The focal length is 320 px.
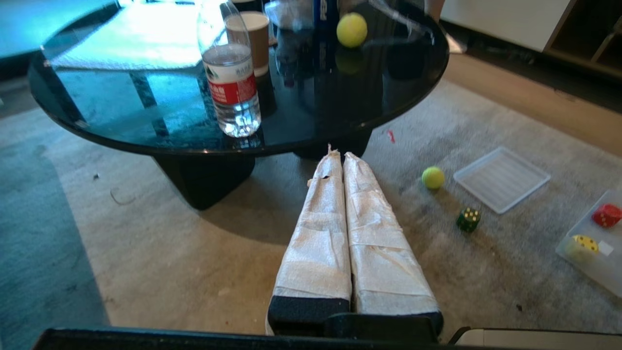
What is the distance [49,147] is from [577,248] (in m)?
1.711

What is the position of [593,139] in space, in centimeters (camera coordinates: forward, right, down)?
(118.6, 107.0, -15.4)

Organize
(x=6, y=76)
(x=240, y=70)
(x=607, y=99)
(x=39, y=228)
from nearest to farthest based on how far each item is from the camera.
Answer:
1. (x=240, y=70)
2. (x=39, y=228)
3. (x=607, y=99)
4. (x=6, y=76)

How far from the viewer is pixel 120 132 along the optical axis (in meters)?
0.491

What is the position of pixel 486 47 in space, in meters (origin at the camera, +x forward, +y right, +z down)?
(1.730, 0.967, -0.732)

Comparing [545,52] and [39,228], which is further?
[545,52]

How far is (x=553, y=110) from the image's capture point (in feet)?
4.324

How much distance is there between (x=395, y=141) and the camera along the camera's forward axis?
116.4 centimetres

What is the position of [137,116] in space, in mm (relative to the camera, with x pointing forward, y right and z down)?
(521, -290, -106)

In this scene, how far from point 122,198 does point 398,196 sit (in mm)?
862

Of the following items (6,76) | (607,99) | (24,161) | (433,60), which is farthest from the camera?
(6,76)

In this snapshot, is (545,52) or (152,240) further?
(545,52)

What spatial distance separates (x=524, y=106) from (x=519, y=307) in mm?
950

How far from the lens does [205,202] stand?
3.048ft

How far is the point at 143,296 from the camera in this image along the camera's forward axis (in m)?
0.770

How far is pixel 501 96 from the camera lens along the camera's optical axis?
4.543 ft

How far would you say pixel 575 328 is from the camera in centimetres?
71.3

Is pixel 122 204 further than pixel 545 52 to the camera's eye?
No

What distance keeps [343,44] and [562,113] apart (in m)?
1.156

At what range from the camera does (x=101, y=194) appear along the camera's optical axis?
99.0cm

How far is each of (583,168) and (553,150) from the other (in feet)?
0.352

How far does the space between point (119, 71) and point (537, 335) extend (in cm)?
86.3

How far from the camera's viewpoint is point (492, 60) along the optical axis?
165.0 centimetres
